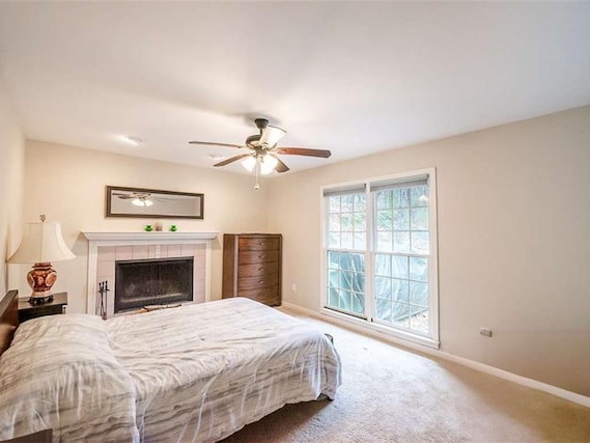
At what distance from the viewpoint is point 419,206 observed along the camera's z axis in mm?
3413

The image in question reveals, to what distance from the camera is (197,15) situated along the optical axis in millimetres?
1385

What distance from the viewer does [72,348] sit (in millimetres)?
1436

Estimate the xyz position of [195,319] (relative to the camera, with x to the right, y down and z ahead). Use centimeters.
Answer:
(-91, 89, 254)

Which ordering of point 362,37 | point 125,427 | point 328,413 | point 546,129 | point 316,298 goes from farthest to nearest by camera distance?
point 316,298
point 546,129
point 328,413
point 362,37
point 125,427

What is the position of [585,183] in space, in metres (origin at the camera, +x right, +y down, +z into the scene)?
(2.37, -0.31, 2.34)

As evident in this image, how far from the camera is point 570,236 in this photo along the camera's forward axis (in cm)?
240

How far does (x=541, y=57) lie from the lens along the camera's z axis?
5.69 ft

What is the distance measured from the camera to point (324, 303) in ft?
14.6

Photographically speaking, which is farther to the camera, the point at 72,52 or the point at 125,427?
the point at 72,52

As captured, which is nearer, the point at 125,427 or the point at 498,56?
the point at 125,427

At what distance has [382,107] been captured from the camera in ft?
7.91

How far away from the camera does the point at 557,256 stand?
246 cm

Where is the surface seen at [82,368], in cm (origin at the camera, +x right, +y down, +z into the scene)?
(-101, 70, 131)

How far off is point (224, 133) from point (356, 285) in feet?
9.02

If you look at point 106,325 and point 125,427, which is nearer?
point 125,427

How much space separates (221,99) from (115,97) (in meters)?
0.85

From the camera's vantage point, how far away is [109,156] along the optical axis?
387 cm

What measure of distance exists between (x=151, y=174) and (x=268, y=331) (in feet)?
10.5

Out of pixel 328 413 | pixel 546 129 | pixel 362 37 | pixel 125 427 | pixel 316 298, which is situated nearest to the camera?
pixel 125 427

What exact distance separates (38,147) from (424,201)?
4.74 metres

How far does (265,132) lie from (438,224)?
2201 millimetres

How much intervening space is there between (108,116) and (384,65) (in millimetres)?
2476
